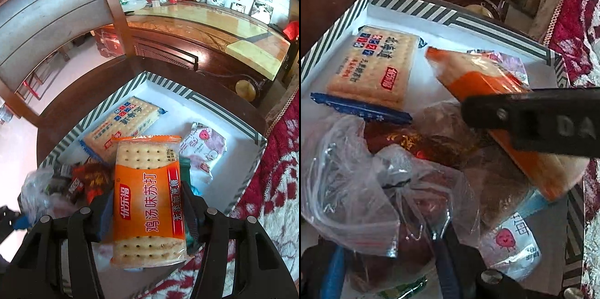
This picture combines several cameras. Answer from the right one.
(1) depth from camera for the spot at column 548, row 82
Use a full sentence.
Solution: Relative to the camera, the spot at column 548, row 82 sits at a depth of 0.28 m.
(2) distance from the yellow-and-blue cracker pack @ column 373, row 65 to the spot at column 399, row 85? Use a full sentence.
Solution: Taking depth into account, the yellow-and-blue cracker pack @ column 373, row 65 and the spot at column 399, row 85 are 0.03 m apart.
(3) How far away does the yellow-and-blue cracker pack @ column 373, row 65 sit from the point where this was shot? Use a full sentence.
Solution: From the viewpoint of this photo, the yellow-and-blue cracker pack @ column 373, row 65 is 0.20 m away.
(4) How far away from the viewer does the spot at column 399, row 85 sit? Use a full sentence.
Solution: The distance between the lens and the spot at column 399, row 85 is 0.19 m.
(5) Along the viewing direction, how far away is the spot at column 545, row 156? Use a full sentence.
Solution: The z-distance from the camera to the spot at column 545, row 156 is 0.14 m.
